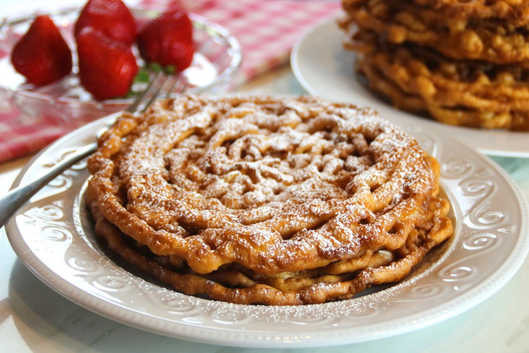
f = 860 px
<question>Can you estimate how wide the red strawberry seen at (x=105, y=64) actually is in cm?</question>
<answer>3.5</answer>
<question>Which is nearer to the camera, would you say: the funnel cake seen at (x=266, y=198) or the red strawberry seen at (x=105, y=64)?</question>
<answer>funnel cake</answer>
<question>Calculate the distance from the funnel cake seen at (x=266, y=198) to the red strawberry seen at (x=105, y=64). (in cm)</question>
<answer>19.0</answer>
